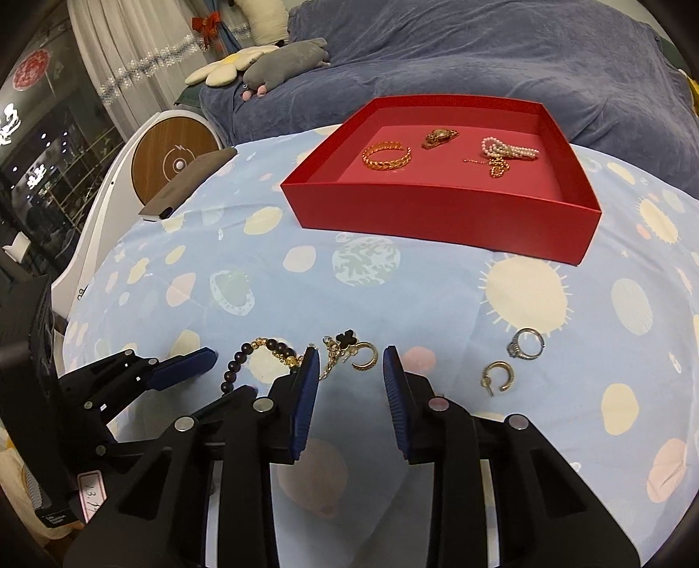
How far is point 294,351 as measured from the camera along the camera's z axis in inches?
6.64

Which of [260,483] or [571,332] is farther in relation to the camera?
[571,332]

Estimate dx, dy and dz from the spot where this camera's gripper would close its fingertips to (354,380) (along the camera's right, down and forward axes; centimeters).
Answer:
(0.1, 1.9, 1.8)

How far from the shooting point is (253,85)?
35.23 inches

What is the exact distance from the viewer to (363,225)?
0.208 metres

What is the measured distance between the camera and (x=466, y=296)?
159mm

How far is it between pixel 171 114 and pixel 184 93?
0.316m

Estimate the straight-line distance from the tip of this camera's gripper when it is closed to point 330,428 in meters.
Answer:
0.044

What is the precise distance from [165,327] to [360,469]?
218 mm

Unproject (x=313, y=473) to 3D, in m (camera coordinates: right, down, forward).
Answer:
(-0.019, 0.102, 0.117)

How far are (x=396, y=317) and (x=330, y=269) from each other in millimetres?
66

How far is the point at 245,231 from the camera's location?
0.269 metres

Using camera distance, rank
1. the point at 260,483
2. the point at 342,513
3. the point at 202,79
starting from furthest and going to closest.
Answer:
the point at 202,79 → the point at 342,513 → the point at 260,483

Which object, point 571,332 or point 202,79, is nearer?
point 571,332

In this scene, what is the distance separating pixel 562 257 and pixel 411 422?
0.523 feet

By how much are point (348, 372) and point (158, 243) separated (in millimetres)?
363

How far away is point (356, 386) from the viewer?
14.4 cm

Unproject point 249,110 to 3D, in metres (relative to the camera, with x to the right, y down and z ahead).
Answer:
(-0.423, -0.731, 0.909)

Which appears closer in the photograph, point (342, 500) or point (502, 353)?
point (342, 500)

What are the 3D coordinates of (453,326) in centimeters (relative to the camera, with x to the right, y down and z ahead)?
(6.2, 2.5, 15.0)

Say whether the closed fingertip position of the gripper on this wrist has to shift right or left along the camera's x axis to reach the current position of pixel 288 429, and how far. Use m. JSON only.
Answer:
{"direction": "left", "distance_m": 0.019}

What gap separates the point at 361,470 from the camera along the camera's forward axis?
11.4 cm

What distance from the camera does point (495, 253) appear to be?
0.172m

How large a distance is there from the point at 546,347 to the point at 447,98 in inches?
12.75

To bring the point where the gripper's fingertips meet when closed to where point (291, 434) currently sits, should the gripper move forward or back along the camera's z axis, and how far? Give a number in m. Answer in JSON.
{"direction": "back", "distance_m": 0.062}

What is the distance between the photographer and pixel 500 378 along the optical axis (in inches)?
4.86

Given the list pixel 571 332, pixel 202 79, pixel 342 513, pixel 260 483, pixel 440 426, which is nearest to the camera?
pixel 260 483
